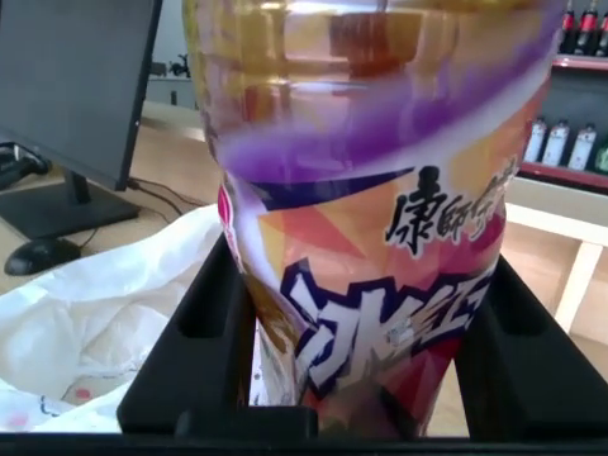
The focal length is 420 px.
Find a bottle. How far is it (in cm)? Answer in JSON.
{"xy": [585, 139], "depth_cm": 166.7}
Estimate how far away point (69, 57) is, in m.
0.647
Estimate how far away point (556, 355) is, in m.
0.075
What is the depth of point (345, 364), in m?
0.084
